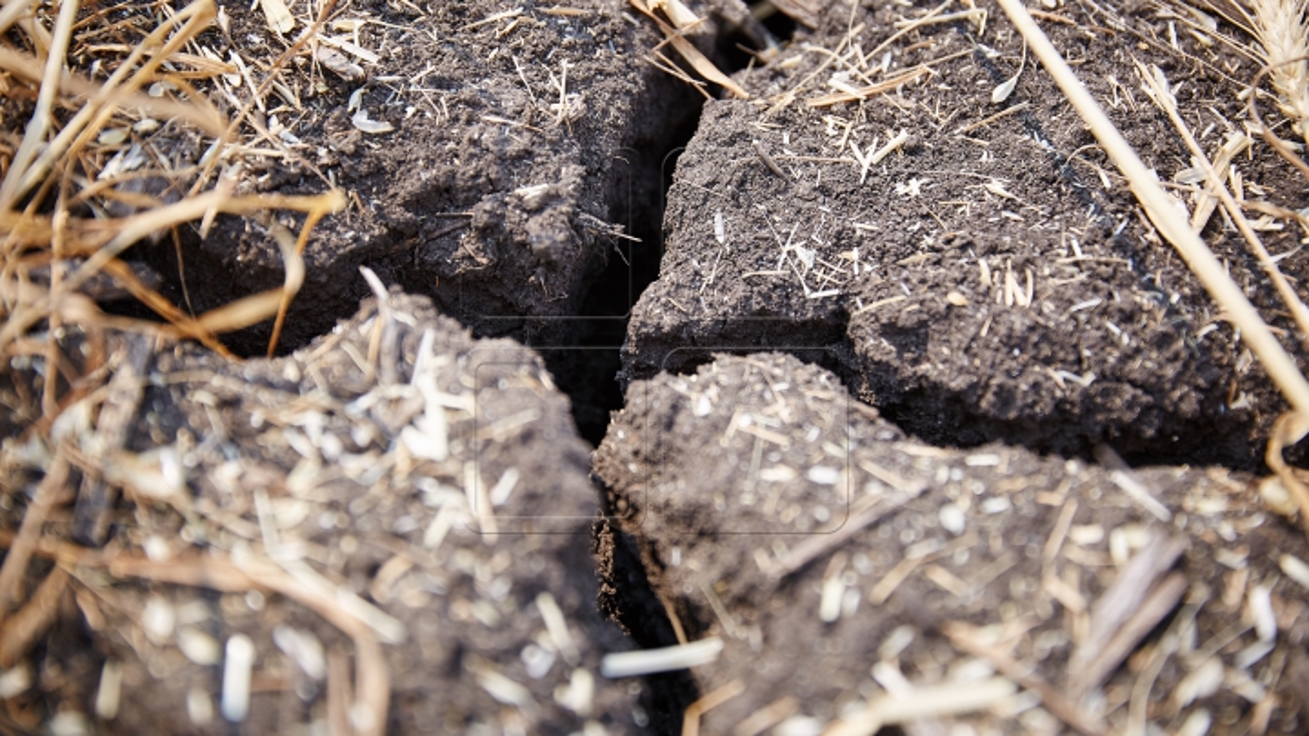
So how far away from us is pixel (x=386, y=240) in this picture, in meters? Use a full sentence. From the lens, pixel (x=386, y=240) is about 0.258 meters away.
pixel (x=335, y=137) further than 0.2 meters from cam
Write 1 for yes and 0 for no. 1
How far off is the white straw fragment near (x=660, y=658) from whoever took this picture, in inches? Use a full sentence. From where the picture was taken, the white straw fragment near (x=660, y=658) is about 8.2 inches away.
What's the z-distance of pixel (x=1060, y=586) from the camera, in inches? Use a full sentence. Looking through the camera, pixel (x=1060, y=586) is about 8.0 inches away.
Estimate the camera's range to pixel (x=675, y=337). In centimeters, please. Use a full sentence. Pixel (x=675, y=337) appears at a camera distance of 25.9 centimeters.
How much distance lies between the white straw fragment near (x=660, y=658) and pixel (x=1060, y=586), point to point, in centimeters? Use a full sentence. A straight line from the white straw fragment near (x=660, y=658) to pixel (x=1060, y=586) would be 7.7 centimeters long.
